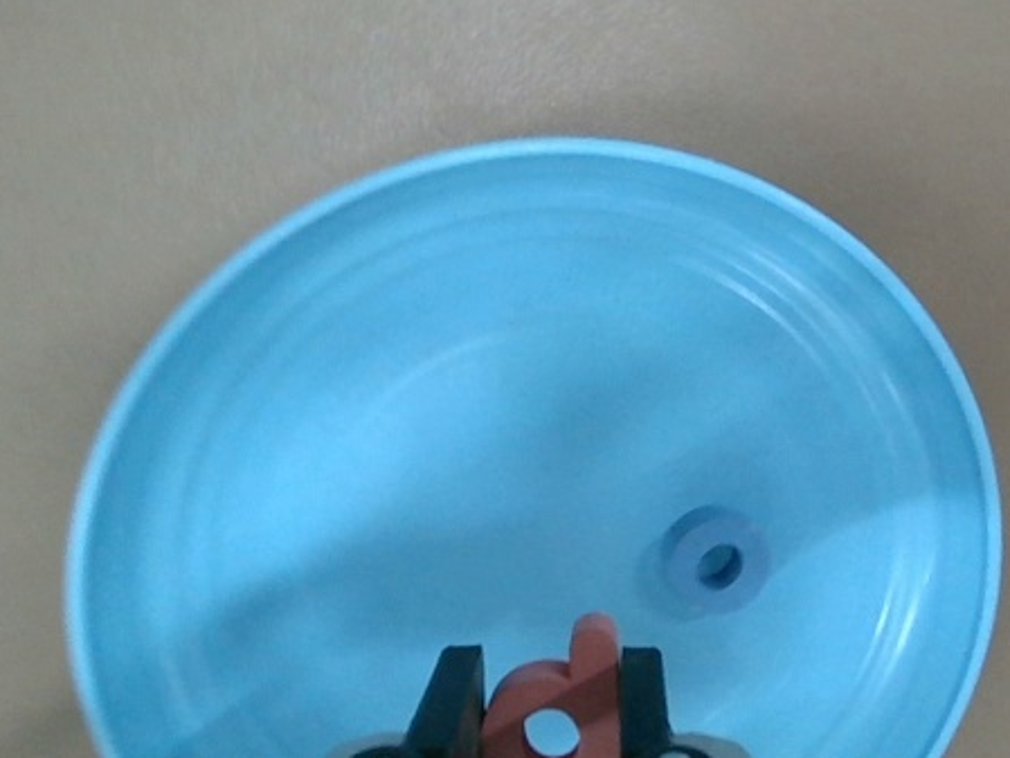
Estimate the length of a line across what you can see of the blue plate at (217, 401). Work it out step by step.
Physical span: about 18.6 cm
Edges: (88, 469), (990, 467)
Span in pixels = sqrt((990 - 88)^2 + (469 - 467)^2) = 902 px
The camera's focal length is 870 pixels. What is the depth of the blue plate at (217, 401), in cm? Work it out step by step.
Depth = focal length * physical span / span in pixels = 870 * 18.6 / 902 = 17.9 cm
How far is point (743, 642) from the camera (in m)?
0.214
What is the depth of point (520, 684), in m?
0.148
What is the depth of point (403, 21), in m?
0.181
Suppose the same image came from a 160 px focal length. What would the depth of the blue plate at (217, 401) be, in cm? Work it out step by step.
Depth = focal length * physical span / span in pixels = 160 * 18.6 / 902 = 3.3 cm
